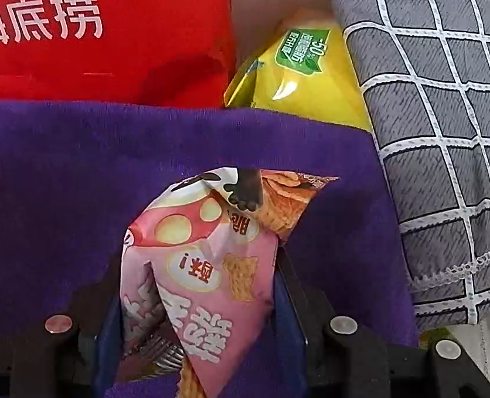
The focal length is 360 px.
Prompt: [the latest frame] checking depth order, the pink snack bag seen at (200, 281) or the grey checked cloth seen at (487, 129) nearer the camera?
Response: The pink snack bag.

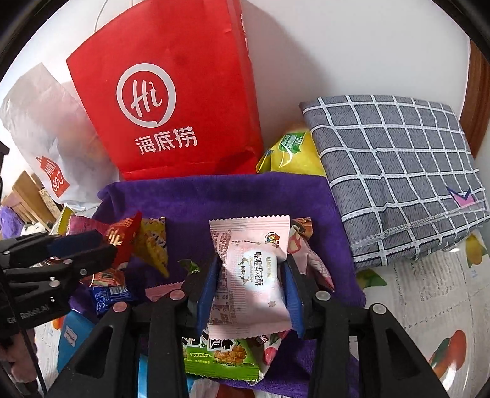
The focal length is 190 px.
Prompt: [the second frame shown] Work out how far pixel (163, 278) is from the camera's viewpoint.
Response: 185mm.

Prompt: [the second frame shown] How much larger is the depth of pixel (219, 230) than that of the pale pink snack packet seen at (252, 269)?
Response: 26mm.

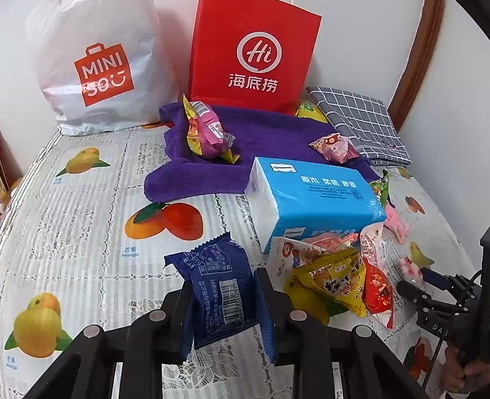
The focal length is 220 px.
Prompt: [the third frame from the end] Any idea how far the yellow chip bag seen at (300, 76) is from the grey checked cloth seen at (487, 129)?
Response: 126mm.

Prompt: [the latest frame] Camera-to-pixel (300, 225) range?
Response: 197mm.

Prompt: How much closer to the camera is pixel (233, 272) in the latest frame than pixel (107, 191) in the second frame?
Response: 165mm.

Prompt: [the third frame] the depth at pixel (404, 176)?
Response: 493mm.

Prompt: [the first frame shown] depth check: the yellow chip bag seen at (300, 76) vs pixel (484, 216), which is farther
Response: The yellow chip bag seen at (300, 76).

